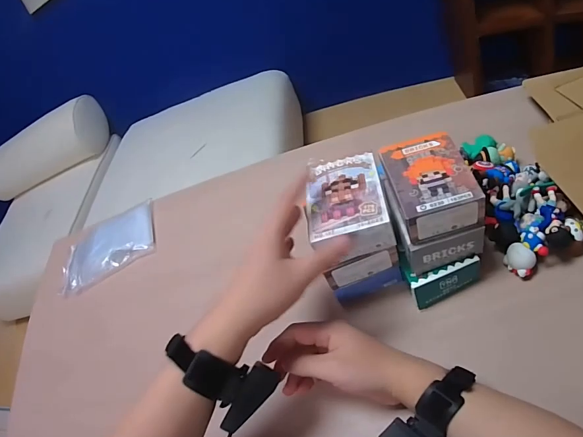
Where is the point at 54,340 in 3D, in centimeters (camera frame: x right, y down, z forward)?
(-44.1, 21.8, 62.7)

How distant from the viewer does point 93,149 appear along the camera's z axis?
202.0 cm

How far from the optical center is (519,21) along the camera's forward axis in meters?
1.35

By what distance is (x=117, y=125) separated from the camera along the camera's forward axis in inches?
82.67

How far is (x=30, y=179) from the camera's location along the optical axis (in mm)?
2061

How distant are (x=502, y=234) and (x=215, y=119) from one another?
149.8cm

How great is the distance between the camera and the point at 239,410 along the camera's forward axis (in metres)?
0.33

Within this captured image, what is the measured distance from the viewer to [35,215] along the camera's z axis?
1.79 metres

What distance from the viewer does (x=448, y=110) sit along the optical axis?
0.60m

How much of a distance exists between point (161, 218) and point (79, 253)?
20.1cm

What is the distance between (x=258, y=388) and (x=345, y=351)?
87 mm

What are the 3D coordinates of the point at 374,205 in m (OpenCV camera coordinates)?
(0.080, -0.012, 0.387)

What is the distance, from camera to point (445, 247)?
0.39 m

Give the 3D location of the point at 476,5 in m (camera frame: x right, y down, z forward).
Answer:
(0.729, -0.880, 1.361)

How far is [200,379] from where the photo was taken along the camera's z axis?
310mm

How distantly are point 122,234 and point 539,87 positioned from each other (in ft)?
2.50

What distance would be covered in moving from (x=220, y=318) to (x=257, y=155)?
117.5 centimetres
